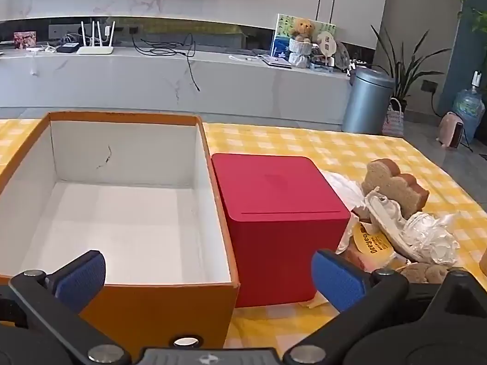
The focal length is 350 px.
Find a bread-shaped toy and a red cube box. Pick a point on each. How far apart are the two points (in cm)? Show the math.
Bread-shaped toy: pixel (396, 182), depth ≈ 45.5 cm
Red cube box: pixel (276, 214), depth ≈ 27.6 cm
Difference across the image ≈ 22.2 cm
Depth difference = 45.5 - 27.6 = 17.9 cm
Distance = √(difference across the image² + depth difference²) = √(22.2² + 17.9²) = 28.5 cm
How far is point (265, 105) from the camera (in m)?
1.82
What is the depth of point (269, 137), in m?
0.69
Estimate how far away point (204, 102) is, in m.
1.78
